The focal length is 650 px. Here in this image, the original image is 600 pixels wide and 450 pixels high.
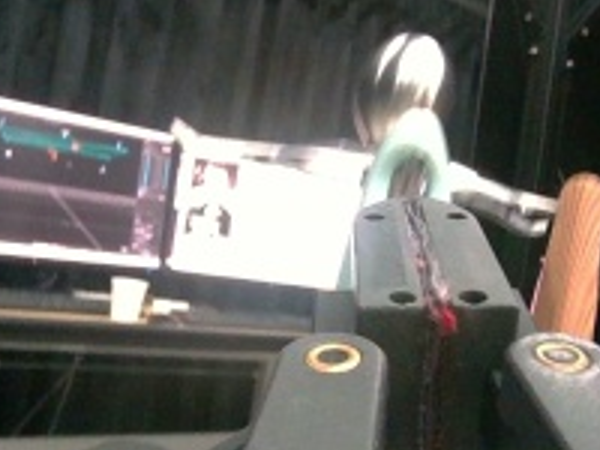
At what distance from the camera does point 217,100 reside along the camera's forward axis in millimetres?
2178

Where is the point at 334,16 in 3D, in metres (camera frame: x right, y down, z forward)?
(0.130, -0.756, 2.372)

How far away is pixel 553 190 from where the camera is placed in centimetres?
155.0

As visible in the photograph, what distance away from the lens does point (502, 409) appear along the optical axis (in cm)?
7.5

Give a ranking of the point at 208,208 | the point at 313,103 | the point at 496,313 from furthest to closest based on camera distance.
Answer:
1. the point at 313,103
2. the point at 208,208
3. the point at 496,313

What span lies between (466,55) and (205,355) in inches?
76.25

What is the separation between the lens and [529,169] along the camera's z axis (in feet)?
5.145

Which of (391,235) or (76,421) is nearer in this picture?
(391,235)

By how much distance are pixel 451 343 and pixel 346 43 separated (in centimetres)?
242.6

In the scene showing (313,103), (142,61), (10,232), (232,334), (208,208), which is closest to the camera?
(232,334)

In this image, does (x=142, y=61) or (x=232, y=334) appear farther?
(x=142, y=61)

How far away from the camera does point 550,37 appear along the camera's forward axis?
1.570 metres

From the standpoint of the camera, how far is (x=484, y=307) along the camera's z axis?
8.1 cm

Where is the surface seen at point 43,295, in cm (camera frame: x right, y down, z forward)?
(-56.9, 15.8, 149.5)

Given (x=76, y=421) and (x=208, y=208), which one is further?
(x=76, y=421)

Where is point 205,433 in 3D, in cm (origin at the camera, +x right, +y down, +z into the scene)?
(-28.5, 63.8, 200.4)

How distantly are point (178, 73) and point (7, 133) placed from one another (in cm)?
72.0

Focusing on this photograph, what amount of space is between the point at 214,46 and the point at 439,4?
0.989 m

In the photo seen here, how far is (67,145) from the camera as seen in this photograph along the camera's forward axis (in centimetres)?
157.2

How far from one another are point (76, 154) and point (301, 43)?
102.4 cm

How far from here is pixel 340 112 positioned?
7.871 feet

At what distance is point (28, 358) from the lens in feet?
5.995

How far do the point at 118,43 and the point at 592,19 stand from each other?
4.439 ft
